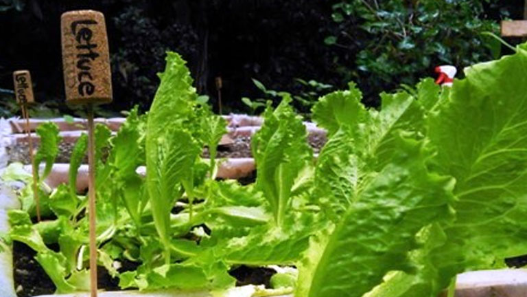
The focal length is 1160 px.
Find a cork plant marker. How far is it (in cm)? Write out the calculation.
Location: (24, 103)
Edges: (20, 70), (39, 220)
Size in the image = √((39 − 20)² + (220 − 70)²) = 151 px
Physical size ≈ 4.5 cm
Distance from the camera = focal length × physical size ÷ size in the image = 1160 × 4.5 ÷ 151 = 34.6 cm
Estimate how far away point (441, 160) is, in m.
0.221
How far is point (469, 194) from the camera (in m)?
0.223
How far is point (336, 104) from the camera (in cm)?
31.2
